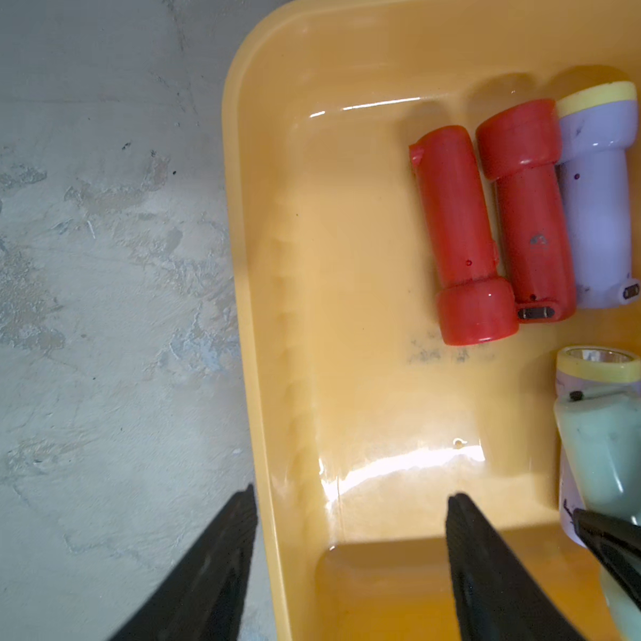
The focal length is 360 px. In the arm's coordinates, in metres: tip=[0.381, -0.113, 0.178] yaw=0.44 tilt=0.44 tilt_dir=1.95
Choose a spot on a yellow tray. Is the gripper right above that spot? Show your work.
Yellow tray: at (390, 419)
Going straight down, the gripper lands at: (349, 382)
Gap right in the picture ~ 0.029 m
Gap up in the picture ~ -0.025 m
Picture right, in the arm's axes = (cos(yaw), sin(yaw)) = (cos(0.44), sin(0.44)) = (0.905, 0.426)
Picture up, in the arm's axes = (-sin(yaw), cos(yaw)) = (-0.426, 0.905)
Move = gap right * picture right + gap up * picture up = 0.029 * (0.905, 0.426) + (-0.025) * (-0.426, 0.905) = (0.037, -0.010) m
New position = tip + move = (0.381, -0.113) + (0.037, -0.010) = (0.418, -0.123) m
Distance to move = sqrt(0.037**2 + (-0.010)**2) = 0.038 m
Lined up (within 0.02 m)? 0.038 >= 0.02, so no
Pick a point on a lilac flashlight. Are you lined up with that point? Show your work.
Lilac flashlight: at (597, 112)
Going straight down, the gripper lands at: (349, 382)
Gap right in the picture ~ 0.139 m
Gap up in the picture ~ 0.152 m
Picture right, in the arm's axes = (cos(yaw), sin(yaw)) = (cos(0.44), sin(0.44)) = (0.905, 0.426)
Picture up, in the arm's axes = (-sin(yaw), cos(yaw)) = (-0.426, 0.905)
Move = gap right * picture right + gap up * picture up = 0.139 * (0.905, 0.426) + 0.152 * (-0.426, 0.905) = (0.061, 0.197) m
New position = tip + move = (0.381, -0.113) + (0.061, 0.197) = (0.442, 0.084) m
Distance to move = sqrt(0.061**2 + 0.197**2) = 0.206 m
Lined up (within 0.02 m)? 0.206 >= 0.02, so no
